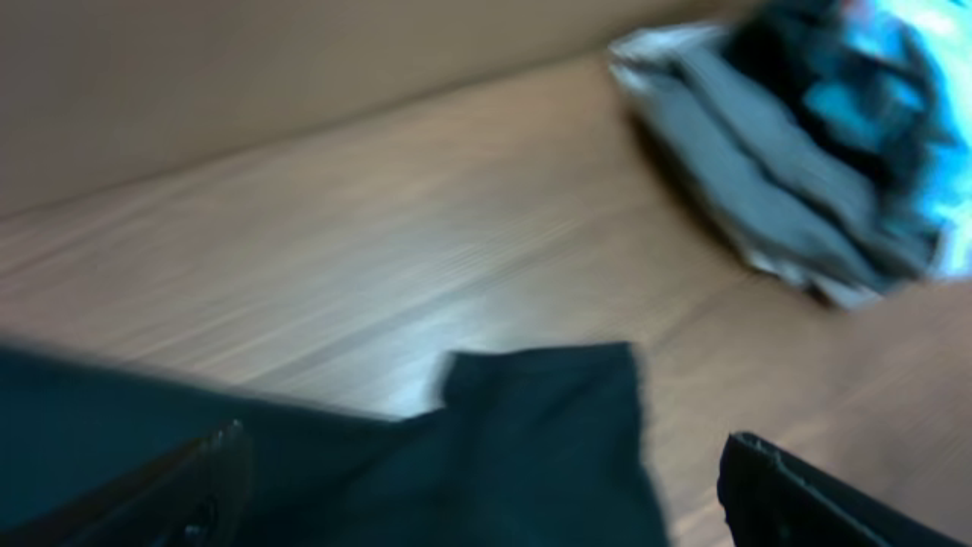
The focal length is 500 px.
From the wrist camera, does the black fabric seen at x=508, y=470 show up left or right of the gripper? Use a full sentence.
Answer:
The side of the gripper that the black fabric seen at x=508, y=470 is on is the right.
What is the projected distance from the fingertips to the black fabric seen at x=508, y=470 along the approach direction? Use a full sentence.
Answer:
Counting only the direction the gripper points, the black fabric seen at x=508, y=470 is ahead of the jaw tips by 16.5 centimeters.
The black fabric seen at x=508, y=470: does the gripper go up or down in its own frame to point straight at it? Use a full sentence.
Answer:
For pointing at the black fabric seen at x=508, y=470, the required vertical shift in the tool frame is down.
